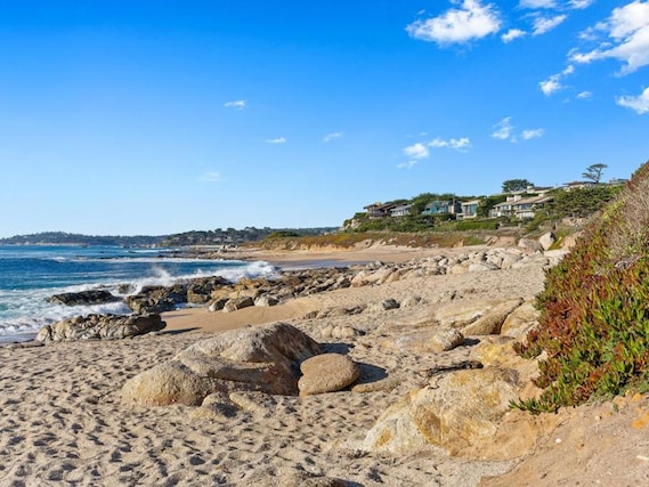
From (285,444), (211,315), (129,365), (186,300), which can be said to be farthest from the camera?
(186,300)

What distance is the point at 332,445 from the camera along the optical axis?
631cm

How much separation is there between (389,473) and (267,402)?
130 inches

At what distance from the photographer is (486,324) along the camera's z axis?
442 inches

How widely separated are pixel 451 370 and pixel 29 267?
64.5 metres

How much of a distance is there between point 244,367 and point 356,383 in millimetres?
1950

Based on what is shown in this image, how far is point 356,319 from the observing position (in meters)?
15.0

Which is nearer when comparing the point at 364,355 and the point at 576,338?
the point at 576,338

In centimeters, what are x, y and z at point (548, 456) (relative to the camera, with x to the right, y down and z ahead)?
(179, 171, 422)

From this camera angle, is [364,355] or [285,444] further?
[364,355]

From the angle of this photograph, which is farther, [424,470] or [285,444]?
[285,444]

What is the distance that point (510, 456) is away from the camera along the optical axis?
4799 millimetres

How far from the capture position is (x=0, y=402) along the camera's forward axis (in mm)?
8228

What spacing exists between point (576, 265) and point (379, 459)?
412cm

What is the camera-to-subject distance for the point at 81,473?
220 inches

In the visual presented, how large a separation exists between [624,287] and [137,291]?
32357 millimetres

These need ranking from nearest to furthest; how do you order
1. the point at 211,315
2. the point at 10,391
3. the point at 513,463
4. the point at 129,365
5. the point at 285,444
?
1. the point at 513,463
2. the point at 285,444
3. the point at 10,391
4. the point at 129,365
5. the point at 211,315

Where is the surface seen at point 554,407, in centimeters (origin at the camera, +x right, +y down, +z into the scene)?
(205, 146, 468)

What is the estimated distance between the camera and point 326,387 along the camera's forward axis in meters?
8.72

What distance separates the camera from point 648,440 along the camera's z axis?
3609 millimetres

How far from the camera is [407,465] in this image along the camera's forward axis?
17.1ft

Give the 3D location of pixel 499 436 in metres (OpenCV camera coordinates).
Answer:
(1.69, 1.87, 5.09)

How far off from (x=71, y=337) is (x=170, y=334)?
10.9 ft
